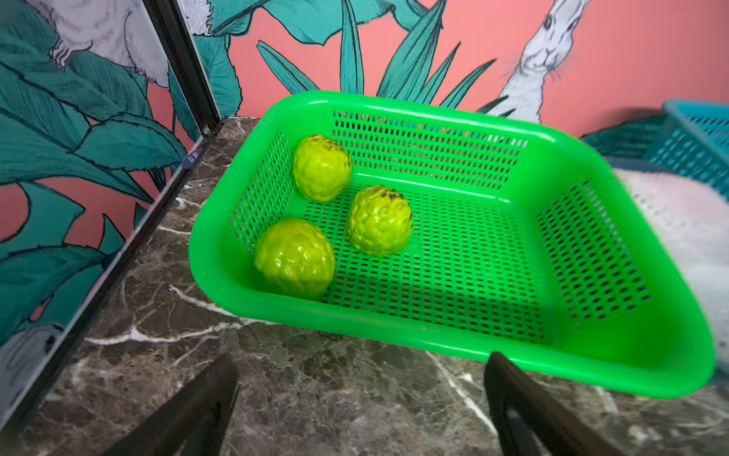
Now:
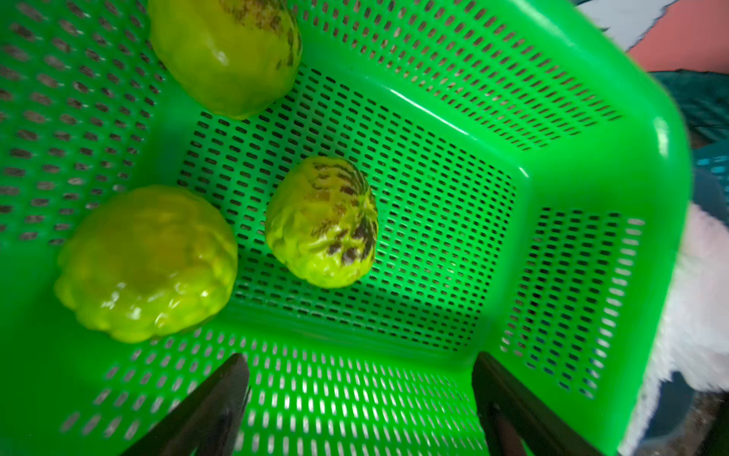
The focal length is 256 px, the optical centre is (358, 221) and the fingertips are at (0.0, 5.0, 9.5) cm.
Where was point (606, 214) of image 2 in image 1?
[569, 191]
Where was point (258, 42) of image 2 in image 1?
[337, 155]
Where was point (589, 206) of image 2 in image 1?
[558, 195]
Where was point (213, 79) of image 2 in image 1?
[320, 171]
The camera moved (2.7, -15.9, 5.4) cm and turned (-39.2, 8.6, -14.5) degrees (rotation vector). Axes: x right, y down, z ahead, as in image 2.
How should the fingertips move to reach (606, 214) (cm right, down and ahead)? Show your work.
Same point in image 1: (569, 191)
Lens distortion: small
Corrected for the turn = (569, 191) rotated by (39.2, -8.6, 14.5) degrees = (583, 52)
Shift in y = 52 - 214 = -162 px
Pixels from centre = 52 - 221 = -169 px
Depth = (focal length * move down - pixels from centre * move ahead) / shift = (256 * (-15.9) - (-169) * 5.4) / (-162) = (-4070.4 - (-912.6)) / (-162) = -3157.8 / (-162) = 19.5 cm
Right of the camera = (x - centre x) * depth / focal length = (606 - 358) * 19.5 / 256 = 18.9 cm
Down from the camera = (y - centre y) * depth / focal length = (214 - 221) * 19.5 / 256 = -0.5 cm
Offset = (right, down, depth) - fingertips = (18.9, -0.5, 19.5) - (0.0, 5.0, 9.5) = (18.9, -5.5, 10.0) cm
Is that point where the fingertips would close? no
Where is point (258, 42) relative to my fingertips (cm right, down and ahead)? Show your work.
Same point in image 1: (337, 155)
Lens distortion: small
Corrected for the turn = (337, 155) rotated by (39.2, -8.6, 14.5) degrees = (332, -146)
Shift in y = -146 - 42 = -188 px
Pixels from centre = -146 - 221 = -367 px
Depth = (focal length * move down - pixels from centre * move ahead) / shift = (256 * (-15.9) - (-367) * 5.4) / (-188) = (-4070.4 - (-1981.8)) / (-188) = -2088.6 / (-188) = 11.1 cm
Right of the camera ≈ -4.3 cm
Down from the camera ≈ -7.3 cm
Offset = (right, down, depth) - fingertips = (-4.3, -7.3, 11.1) - (0.0, 5.0, 9.5) = (-4.3, -12.3, 1.6) cm
Is that point where the fingertips would close? no
